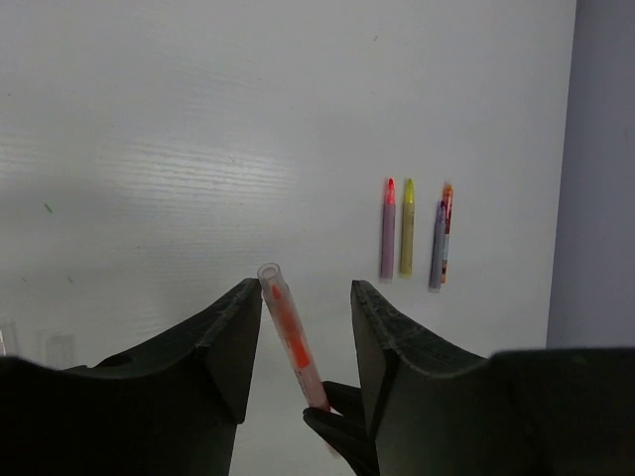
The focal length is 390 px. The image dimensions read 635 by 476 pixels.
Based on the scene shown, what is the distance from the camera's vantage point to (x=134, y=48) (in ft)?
0.785

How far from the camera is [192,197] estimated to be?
27.1cm

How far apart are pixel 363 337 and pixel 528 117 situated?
57.6 cm

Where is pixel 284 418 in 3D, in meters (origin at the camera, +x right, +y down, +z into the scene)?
(-0.032, 0.154, 0.339)

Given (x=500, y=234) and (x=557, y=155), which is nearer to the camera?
(x=500, y=234)

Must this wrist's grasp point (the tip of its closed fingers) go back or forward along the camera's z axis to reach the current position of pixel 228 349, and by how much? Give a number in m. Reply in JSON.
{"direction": "back", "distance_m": 0.055}

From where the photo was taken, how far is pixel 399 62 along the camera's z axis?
38.4 centimetres

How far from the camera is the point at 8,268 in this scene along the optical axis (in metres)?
0.212

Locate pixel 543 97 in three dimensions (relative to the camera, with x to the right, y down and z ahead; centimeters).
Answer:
(33.6, -22.0, 57.8)

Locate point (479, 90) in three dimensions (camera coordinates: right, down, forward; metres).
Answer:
(0.197, -0.189, 0.475)

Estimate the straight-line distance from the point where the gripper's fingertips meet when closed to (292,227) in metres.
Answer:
0.179

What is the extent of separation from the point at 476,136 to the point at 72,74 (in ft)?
1.399

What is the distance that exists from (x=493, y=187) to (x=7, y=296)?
514 mm

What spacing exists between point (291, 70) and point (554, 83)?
1.625 feet

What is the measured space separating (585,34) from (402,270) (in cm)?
57.8

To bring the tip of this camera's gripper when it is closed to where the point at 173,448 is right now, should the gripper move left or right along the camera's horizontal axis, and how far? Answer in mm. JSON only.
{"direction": "left", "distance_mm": 19}

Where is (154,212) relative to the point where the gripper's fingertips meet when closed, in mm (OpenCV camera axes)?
(-104, -37, 107)

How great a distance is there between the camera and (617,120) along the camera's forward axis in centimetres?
61.9

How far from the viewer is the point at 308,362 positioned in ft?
0.534

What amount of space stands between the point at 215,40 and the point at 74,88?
0.099m

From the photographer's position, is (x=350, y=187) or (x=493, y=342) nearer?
(x=350, y=187)

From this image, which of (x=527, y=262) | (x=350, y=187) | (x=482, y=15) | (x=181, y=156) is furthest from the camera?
(x=527, y=262)

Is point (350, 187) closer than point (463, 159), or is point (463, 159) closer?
point (350, 187)

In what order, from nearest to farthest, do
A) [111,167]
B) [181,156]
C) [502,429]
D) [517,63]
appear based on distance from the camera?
[502,429] → [111,167] → [181,156] → [517,63]

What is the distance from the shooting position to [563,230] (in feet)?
2.242

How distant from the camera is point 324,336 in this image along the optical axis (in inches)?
14.11

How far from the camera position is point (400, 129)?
0.394m
